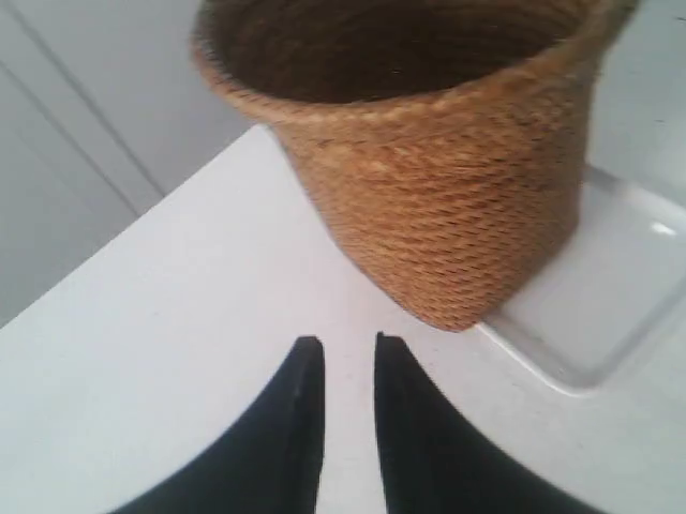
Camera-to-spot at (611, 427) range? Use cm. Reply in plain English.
35.2 cm from the camera.

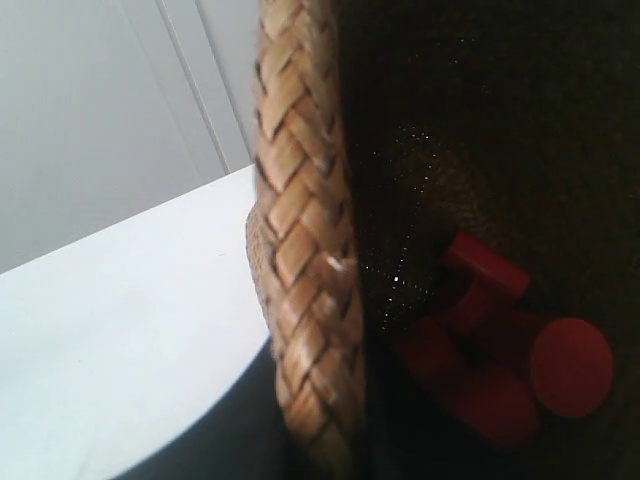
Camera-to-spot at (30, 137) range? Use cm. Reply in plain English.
70.3 cm from the camera.

